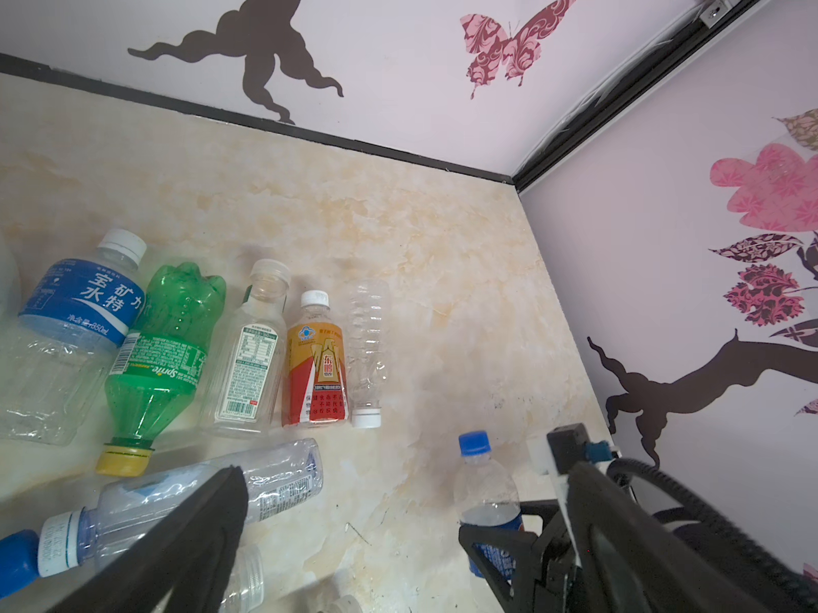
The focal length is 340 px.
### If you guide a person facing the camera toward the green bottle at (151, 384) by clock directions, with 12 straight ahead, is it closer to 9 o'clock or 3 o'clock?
3 o'clock

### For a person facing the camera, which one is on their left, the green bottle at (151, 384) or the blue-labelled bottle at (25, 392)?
the green bottle

